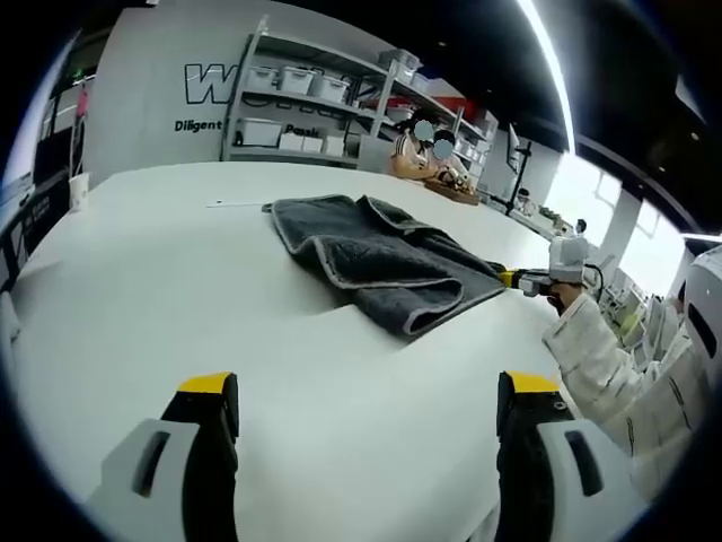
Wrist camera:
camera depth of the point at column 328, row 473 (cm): 10.6
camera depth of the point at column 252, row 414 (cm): 12.6
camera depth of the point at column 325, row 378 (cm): 17.0
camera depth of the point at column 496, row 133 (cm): 467.8
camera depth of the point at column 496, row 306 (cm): 33.6
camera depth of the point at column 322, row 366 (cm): 18.0
